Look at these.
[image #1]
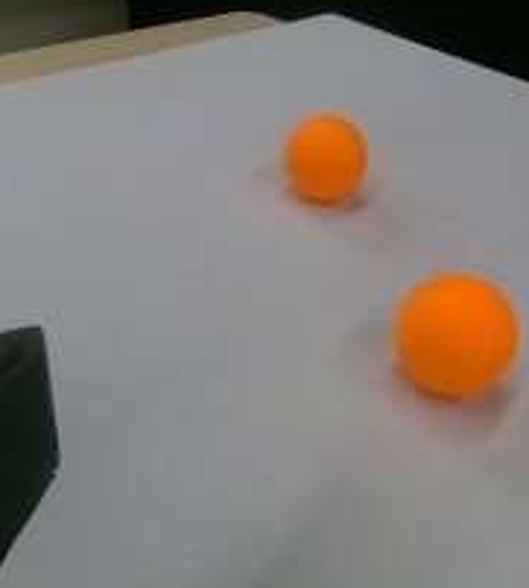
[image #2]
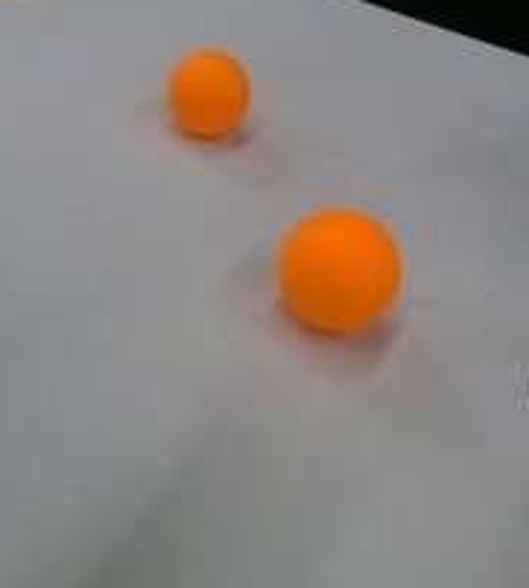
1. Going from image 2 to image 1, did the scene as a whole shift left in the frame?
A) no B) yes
A) no
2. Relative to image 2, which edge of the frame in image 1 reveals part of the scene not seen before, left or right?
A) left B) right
A) left
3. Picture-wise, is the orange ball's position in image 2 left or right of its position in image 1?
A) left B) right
A) left
